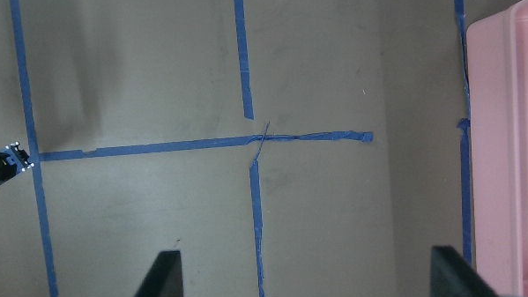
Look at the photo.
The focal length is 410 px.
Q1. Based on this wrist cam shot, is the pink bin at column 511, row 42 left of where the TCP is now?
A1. No

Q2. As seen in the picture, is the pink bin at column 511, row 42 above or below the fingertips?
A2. Above

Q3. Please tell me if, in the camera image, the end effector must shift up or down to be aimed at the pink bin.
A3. up

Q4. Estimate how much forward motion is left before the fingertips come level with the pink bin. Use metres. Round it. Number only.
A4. 0.20

